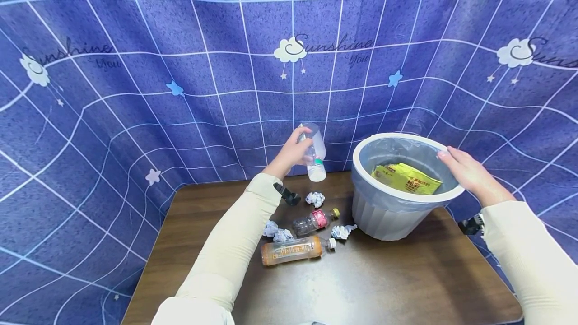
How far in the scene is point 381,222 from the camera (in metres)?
0.59

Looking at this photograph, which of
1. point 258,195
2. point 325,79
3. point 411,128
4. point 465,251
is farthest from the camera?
point 411,128

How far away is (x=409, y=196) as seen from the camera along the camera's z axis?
1.531 ft

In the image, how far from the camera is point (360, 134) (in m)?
0.76

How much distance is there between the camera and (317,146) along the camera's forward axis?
613 mm

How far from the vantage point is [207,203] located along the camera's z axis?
0.87m

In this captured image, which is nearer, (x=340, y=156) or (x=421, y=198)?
(x=421, y=198)

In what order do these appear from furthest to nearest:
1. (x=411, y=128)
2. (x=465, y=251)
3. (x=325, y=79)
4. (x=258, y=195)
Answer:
(x=411, y=128), (x=465, y=251), (x=325, y=79), (x=258, y=195)

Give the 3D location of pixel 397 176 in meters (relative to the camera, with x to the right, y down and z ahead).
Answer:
(0.307, 0.048, 0.645)

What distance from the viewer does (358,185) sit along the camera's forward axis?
55.3cm

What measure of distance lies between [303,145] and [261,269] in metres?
0.42

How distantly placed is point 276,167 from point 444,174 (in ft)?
1.49

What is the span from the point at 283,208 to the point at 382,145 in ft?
1.28

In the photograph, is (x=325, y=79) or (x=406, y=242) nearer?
(x=325, y=79)

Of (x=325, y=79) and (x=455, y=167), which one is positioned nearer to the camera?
(x=455, y=167)

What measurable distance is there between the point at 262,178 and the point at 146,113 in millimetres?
474

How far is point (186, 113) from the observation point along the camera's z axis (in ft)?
2.14

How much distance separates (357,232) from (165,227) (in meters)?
0.66

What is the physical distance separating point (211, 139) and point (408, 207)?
24.64 inches

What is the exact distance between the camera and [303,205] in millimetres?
788

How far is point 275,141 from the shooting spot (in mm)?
742

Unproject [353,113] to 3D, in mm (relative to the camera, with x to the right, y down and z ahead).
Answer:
(186, -171, 676)

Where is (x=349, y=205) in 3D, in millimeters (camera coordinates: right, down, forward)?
(199, 176, 784)
